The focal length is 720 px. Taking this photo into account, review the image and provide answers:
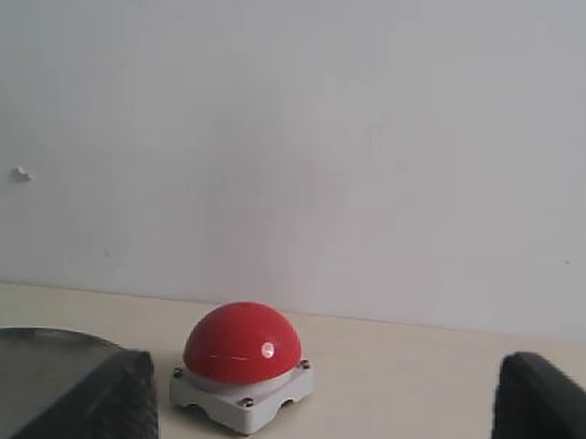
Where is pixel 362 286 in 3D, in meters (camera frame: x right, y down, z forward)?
(0.068, 0.065, 0.707)

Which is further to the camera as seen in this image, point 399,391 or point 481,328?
point 481,328

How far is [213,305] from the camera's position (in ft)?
2.449

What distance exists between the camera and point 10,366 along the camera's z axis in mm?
618

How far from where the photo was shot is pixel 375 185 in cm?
67.1

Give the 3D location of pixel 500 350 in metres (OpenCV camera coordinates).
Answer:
(0.189, 0.120, 0.656)

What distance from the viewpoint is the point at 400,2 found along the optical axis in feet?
2.015

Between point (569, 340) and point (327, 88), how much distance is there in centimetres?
32.7

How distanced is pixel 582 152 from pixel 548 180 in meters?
0.037

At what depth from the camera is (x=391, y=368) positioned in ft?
2.039

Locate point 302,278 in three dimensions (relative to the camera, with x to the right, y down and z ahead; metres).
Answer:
(0.010, 0.059, 0.720)

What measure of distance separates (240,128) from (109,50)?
0.145 meters

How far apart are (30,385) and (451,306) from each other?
0.379 meters

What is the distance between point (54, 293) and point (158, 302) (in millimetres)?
114

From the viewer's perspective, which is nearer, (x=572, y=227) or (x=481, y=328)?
(x=572, y=227)

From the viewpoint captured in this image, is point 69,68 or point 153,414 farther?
point 69,68

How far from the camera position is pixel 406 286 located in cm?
69.6

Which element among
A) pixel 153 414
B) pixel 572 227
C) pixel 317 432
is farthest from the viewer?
pixel 572 227

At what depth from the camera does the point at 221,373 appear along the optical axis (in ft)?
1.729

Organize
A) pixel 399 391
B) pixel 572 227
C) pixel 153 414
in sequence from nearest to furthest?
pixel 153 414, pixel 399 391, pixel 572 227

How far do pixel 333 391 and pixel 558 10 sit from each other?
363 millimetres

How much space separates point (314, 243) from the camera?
0.705 meters

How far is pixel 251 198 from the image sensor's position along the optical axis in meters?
0.705
